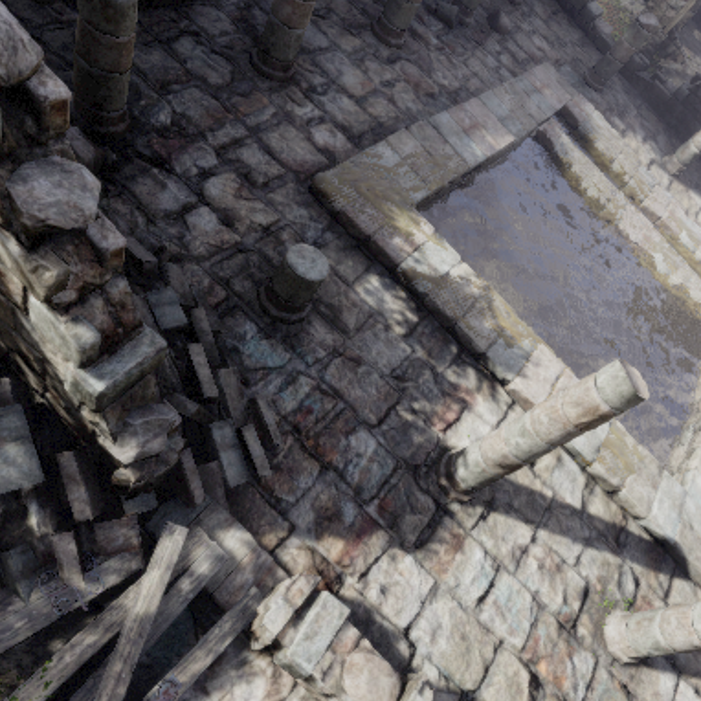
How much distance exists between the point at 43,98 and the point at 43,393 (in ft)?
9.01

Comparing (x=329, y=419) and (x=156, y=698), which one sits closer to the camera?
(x=156, y=698)

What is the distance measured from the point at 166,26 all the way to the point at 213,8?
4.03ft

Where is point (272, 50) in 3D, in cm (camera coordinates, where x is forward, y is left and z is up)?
(1030, 119, 492)

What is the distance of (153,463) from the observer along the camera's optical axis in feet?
19.1

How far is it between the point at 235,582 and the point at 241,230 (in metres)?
4.89

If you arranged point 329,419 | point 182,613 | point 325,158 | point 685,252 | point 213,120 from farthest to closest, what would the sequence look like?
1. point 685,252
2. point 325,158
3. point 213,120
4. point 329,419
5. point 182,613

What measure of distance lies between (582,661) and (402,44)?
484 inches

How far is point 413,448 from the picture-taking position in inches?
318

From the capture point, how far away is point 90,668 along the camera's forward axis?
556cm

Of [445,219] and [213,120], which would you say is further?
[445,219]

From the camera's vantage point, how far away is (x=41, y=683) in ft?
17.3

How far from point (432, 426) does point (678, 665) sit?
5.34m

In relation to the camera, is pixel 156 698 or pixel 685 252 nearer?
pixel 156 698

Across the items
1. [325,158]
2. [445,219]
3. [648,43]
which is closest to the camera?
[325,158]

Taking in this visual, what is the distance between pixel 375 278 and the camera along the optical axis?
948cm

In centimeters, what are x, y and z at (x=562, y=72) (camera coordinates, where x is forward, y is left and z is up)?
(1656, -615, 794)

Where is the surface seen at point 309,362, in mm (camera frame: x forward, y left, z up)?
(8126, 500, -181)

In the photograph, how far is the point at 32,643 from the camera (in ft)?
18.1

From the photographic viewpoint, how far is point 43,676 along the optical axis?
208 inches

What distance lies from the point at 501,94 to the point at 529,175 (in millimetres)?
1867

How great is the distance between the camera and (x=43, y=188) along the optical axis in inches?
162

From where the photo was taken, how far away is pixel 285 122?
10318mm
